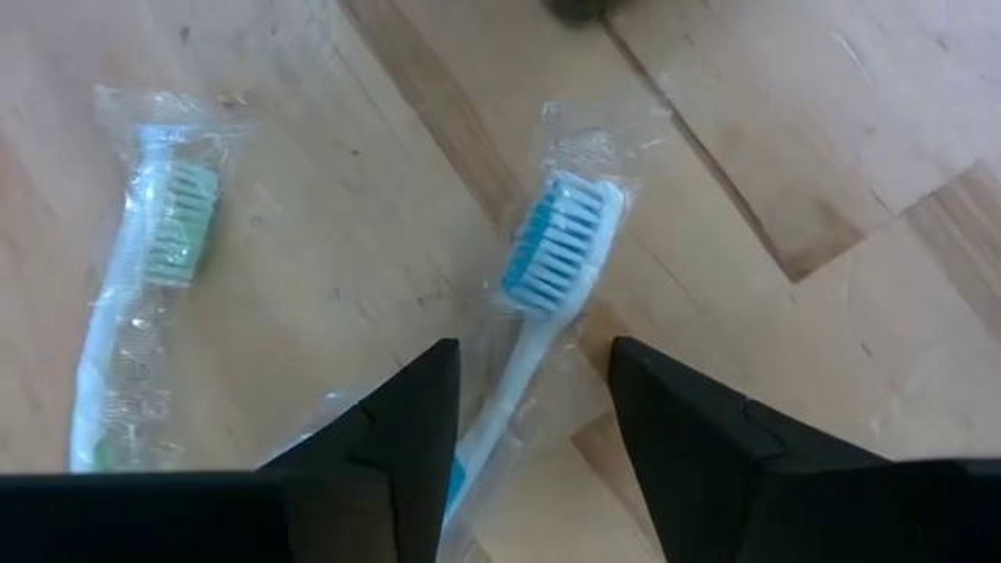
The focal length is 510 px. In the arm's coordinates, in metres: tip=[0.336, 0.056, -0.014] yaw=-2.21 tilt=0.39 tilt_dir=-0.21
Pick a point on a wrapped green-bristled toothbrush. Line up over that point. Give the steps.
Wrapped green-bristled toothbrush: pixel (149, 305)
Going straight down, the gripper lands at: (548, 361)
Gap right in the image ≈ -0.096 m
Gap up in the image ≈ 0.011 m
Image right, in the arm's axes = (cos(yaw), sin(yaw)) = (cos(-2.21), sin(-2.21)) = (-0.597, -0.803)
Image up, in the arm's axes = (-sin(yaw), cos(yaw)) = (0.803, -0.597)
Move = gap right × image right + gap up × image up = -0.096 × (-0.597, -0.803) + 0.011 × (0.803, -0.597) = (0.066, 0.071) m
Target = tip + move = (0.336, 0.056) + (0.066, 0.071) = (0.402, 0.127) m
Distance to move = √(0.066² + 0.071²) = 0.097 m
Lined up before moving (within 0.02 m)? 0.097 ≥ 0.02, so no
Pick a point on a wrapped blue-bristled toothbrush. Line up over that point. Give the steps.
Wrapped blue-bristled toothbrush: pixel (538, 297)
Going straight down, the gripper lands at: (548, 361)
Gap right in the image ≈ -0.002 m
Gap up in the image ≈ 0.014 m
Image right, in the arm's axes = (cos(yaw), sin(yaw)) = (cos(-2.21), sin(-2.21)) = (-0.597, -0.803)
Image up, in the arm's axes = (-sin(yaw), cos(yaw)) = (0.803, -0.597)
Move = gap right × image right + gap up × image up = -0.002 × (-0.597, -0.803) + 0.014 × (0.803, -0.597) = (0.012, -0.007) m
Target = tip + move = (0.336, 0.056) + (0.012, -0.007) = (0.348, 0.049) m
Distance to move = √(0.012² + (-0.007)²) = 0.014 m
Lined up before moving (within 0.02 m)? 0.014 < 0.02, so yes
